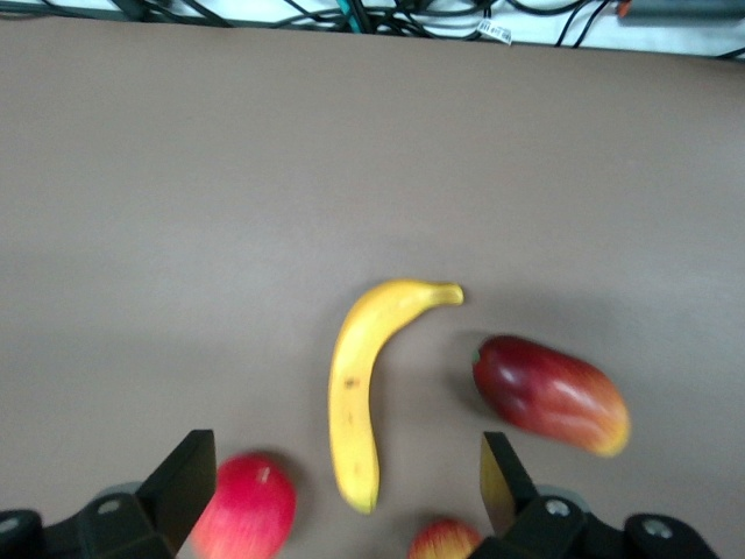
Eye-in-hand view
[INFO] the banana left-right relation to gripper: right
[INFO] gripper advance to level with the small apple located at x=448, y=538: 16 centimetres
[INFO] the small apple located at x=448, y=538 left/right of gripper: right
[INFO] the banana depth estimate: 34 centimetres
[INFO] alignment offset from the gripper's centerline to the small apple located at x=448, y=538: 6 centimetres right, then 14 centimetres down
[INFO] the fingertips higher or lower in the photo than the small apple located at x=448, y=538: higher
